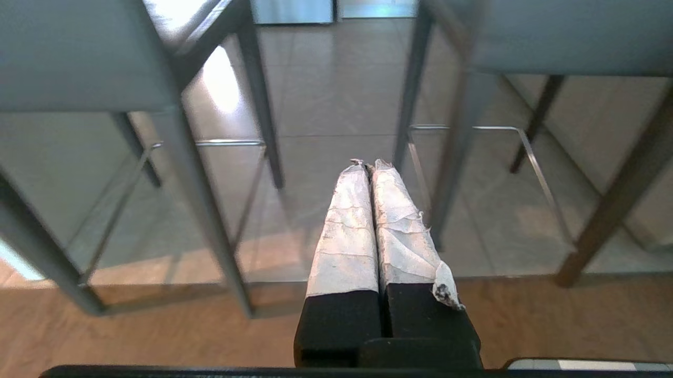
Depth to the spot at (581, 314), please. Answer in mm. About 761 mm.
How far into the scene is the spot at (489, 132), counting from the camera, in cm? Roughly 124.8 cm from the viewpoint.
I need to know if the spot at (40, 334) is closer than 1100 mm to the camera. Yep.
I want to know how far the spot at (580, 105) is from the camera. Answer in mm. The depth is 1017 mm.
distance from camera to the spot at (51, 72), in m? Estimated at 0.355 m.
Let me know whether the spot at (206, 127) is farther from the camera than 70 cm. Yep.
